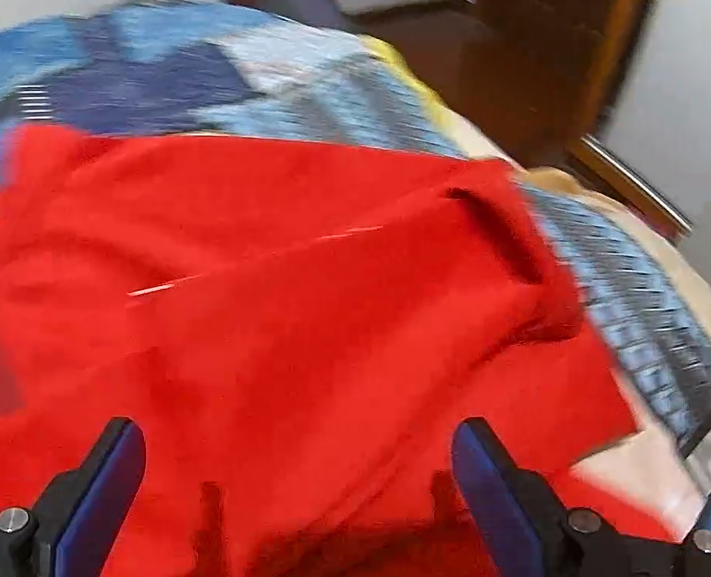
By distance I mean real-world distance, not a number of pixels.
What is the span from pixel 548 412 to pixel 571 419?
0.013 meters

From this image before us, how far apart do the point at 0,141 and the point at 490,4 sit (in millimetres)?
2098

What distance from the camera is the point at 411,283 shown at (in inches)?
9.05

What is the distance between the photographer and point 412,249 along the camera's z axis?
0.234 metres

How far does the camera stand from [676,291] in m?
0.261

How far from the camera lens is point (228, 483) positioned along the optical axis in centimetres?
18.9

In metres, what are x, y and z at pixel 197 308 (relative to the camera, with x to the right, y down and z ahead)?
(-0.075, 0.009, 0.214)

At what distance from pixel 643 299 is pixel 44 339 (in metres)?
0.350

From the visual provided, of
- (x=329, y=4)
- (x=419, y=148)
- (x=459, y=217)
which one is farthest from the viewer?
(x=329, y=4)

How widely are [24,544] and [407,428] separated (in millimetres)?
157

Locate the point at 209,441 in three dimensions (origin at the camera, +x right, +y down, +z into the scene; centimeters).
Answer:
(-6.5, 6.9, 19.6)

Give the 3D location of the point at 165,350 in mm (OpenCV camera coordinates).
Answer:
(-90, 30, 209)

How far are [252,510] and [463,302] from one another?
13.7cm

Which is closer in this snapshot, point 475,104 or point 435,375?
point 435,375

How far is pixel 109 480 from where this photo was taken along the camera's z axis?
8.3 cm

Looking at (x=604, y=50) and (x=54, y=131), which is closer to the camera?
(x=54, y=131)

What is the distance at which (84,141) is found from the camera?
0.257m

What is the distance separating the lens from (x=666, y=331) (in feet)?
0.793

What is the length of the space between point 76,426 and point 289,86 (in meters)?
0.327

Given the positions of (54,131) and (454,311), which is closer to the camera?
(454,311)

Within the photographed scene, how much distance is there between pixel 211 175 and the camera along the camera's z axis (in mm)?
266

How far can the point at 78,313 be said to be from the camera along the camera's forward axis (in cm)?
22.3

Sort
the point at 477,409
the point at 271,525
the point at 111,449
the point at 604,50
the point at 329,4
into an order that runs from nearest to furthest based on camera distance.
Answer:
the point at 111,449
the point at 271,525
the point at 477,409
the point at 604,50
the point at 329,4
